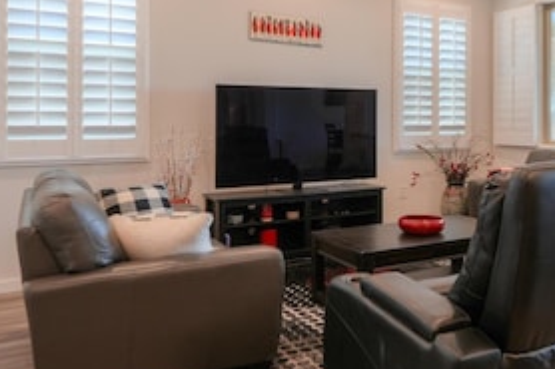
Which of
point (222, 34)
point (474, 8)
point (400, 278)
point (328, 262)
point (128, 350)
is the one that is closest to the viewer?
point (400, 278)

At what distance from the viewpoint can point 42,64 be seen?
4.46m

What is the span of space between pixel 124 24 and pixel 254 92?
3.48 feet

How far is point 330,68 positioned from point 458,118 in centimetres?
156

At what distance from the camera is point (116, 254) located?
271 cm

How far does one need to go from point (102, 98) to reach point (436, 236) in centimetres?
259

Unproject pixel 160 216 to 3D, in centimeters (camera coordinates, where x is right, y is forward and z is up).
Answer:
(-48, 281, -13)

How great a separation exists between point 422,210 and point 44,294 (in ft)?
13.6

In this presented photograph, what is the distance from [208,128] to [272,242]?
40.8 inches

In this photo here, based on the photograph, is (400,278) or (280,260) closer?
(400,278)

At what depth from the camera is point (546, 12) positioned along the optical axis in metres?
5.58

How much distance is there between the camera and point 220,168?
4866mm

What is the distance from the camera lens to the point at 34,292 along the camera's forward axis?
2.47 m

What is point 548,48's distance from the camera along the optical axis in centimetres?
565

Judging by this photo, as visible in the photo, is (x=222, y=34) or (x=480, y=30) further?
(x=480, y=30)

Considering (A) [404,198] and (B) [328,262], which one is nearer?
(B) [328,262]

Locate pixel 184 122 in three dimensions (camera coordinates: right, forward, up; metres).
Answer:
(-0.69, 4.93, 0.50)

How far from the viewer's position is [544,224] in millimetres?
1672

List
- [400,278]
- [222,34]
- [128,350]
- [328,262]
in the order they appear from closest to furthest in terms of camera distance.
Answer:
[400,278] → [128,350] → [328,262] → [222,34]

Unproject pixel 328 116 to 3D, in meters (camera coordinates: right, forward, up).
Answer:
(0.45, 5.17, 0.59)

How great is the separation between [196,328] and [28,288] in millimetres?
644

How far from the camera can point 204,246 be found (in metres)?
2.81

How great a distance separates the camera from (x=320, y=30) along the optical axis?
531 cm
